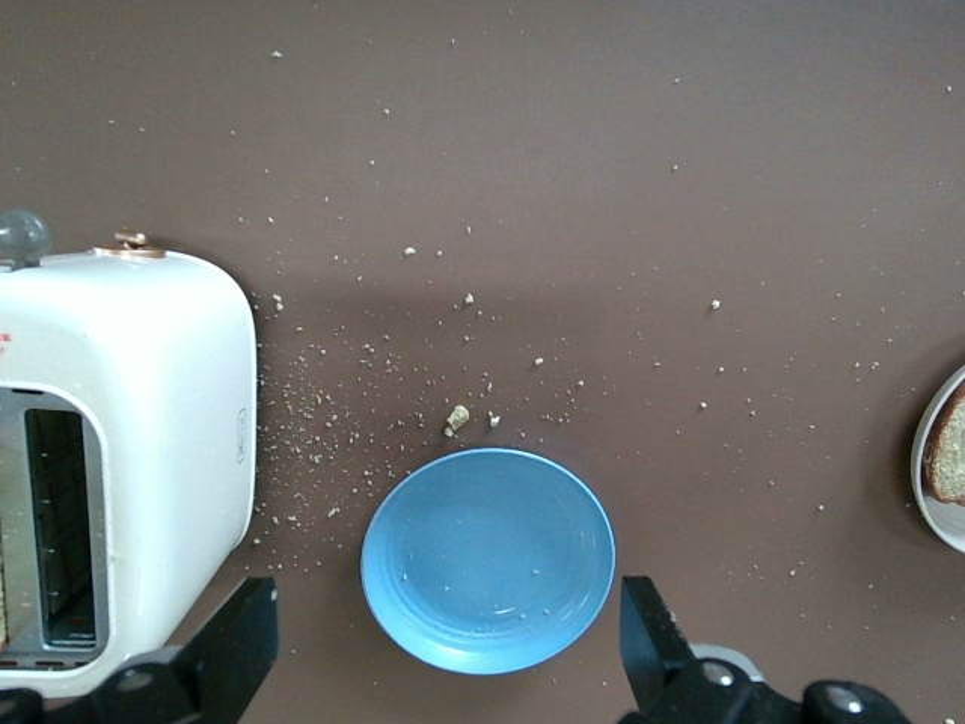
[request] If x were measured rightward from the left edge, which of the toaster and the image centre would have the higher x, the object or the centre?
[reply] The centre
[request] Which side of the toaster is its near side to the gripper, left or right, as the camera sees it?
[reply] Right
